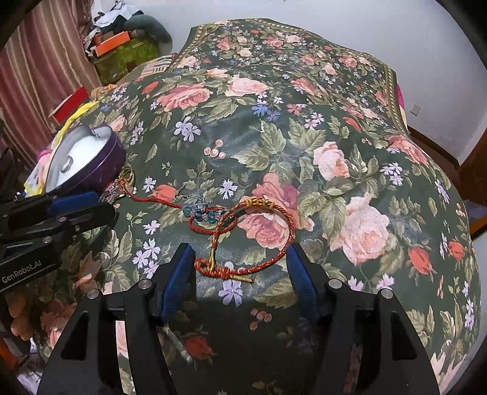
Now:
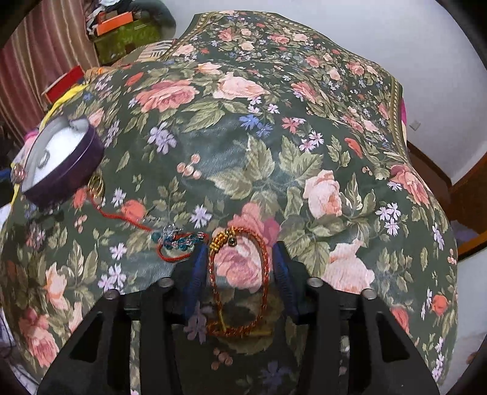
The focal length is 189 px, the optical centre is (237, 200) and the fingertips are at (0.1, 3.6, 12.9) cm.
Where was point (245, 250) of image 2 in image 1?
[270, 214]
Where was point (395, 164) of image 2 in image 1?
[392, 136]
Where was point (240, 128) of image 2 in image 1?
[253, 116]
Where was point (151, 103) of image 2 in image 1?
[172, 104]
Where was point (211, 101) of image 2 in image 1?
[225, 98]
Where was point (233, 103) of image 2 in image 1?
[244, 98]
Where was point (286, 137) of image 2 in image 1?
[292, 119]
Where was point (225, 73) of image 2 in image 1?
[232, 76]
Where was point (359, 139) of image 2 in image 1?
[357, 120]
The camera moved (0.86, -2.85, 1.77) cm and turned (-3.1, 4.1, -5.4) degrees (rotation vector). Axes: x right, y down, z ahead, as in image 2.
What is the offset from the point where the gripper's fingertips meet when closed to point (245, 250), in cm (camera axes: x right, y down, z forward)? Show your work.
Same point in image 1: (270, 214)
Lens distortion: small
Without the rotation = (270, 214) rotated by (3.1, -4.1, 5.4) degrees = (255, 206)
Parallax in y = 206 - 250 = -44 px
Pixels from centre = 206 - 200 = 6 px
Depth = (focal length * move down - pixels from centre * move ahead) / parallax = (189 * (-2.85) - 6 * 1.77) / (-44) = (-538.65 - 10.62) / (-44) = -549.27 / (-44) = 12.5 cm
Right of the camera = (x - centre x) * depth / focal length = (245 - 237) * 12.5 / 189 = 0.5 cm
Down from the camera = (y - centre y) * depth / focal length = (250 - 200) * 12.5 / 189 = 3.3 cm
Offset = (right, down, depth) - fingertips = (0.5, 3.3, 12.5) - (0.1, 3.6, 12.9) = (0.4, -0.3, -0.4) cm
Would the fingertips close on that exact spot? yes
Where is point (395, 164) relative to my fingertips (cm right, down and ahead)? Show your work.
Same point in image 1: (392, 136)
Lens distortion: too large to triangulate
Depth by eye ≈ 14.3 cm
Right of the camera ≈ 16.6 cm
Down from the camera ≈ -3.8 cm
Offset = (right, down, depth) - fingertips = (16.6, -3.8, 14.3) - (0.1, 3.6, 12.9) = (16.5, -7.4, 1.4) cm
Would the fingertips close on that exact spot? no
